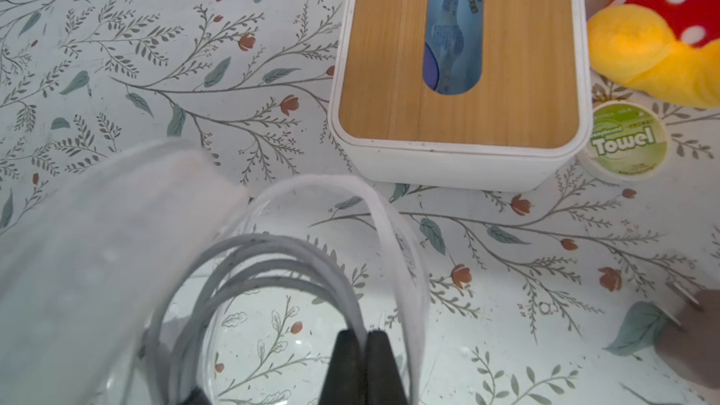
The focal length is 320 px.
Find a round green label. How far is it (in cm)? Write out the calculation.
Pixel: (626, 147)
Edge pixels: (621, 175), (635, 105)
Size in the image = √((635 - 621)² + (175 - 105)²) = 71 px
True size ≈ 4.1 cm
Depth = focal length × true size / size in the image = 320 × 4.1 / 71 = 18.5 cm
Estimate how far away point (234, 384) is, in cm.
19.9
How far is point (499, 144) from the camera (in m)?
0.150
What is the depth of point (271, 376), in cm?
19.6
